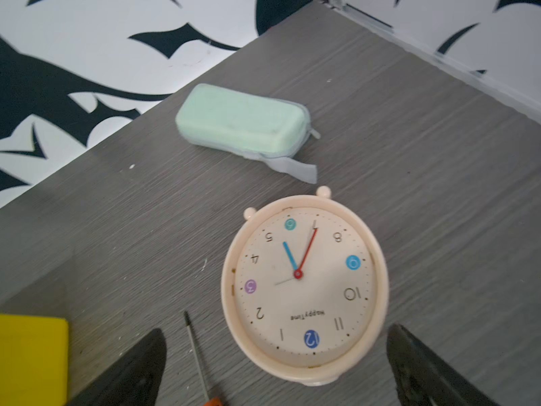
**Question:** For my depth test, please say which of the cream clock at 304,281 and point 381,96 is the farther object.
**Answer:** point 381,96

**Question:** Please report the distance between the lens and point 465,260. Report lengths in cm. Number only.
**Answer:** 16.9

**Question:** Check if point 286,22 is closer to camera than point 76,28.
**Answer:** no

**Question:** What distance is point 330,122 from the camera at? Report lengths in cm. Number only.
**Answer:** 27.5

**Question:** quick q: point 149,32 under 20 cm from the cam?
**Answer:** no

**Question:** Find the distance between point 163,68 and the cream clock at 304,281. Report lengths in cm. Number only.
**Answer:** 43.8

